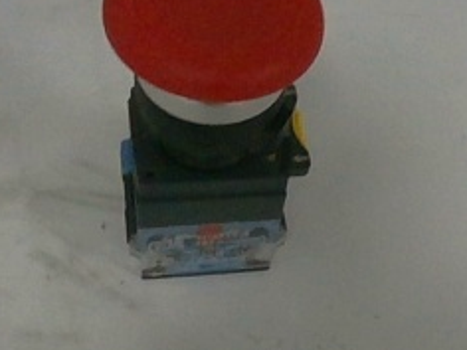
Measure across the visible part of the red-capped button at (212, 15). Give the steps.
Real span ≈ 3.7 cm
Edges: (103, 15), (321, 15)
Span in the image = 321 − 103 = 218 px
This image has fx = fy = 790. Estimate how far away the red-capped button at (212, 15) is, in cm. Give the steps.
Depth = focal length × real span / span in the image = 790 × 3.7 / 218 = 13.4 cm
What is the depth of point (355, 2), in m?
0.241
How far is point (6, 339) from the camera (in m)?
0.184
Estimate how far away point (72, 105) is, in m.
0.214
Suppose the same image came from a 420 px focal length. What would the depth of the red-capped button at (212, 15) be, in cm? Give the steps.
Depth = focal length × real span / span in the image = 420 × 3.7 / 218 = 7.1 cm
